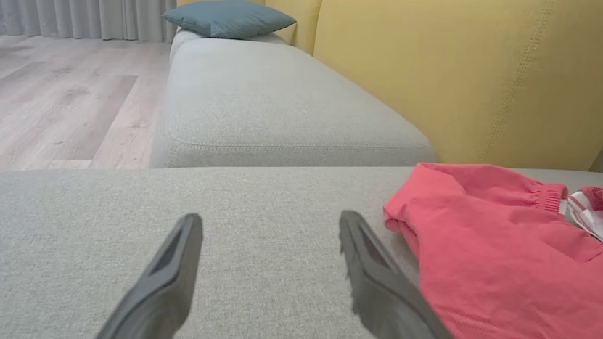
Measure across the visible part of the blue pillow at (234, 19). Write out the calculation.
True span: about 63.0 cm
Edges: (165, 19), (294, 19)
Span in pixels = 294 - 165 = 129 px
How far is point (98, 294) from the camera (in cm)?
25.0
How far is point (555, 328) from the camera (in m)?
0.207
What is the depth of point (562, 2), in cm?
54.9
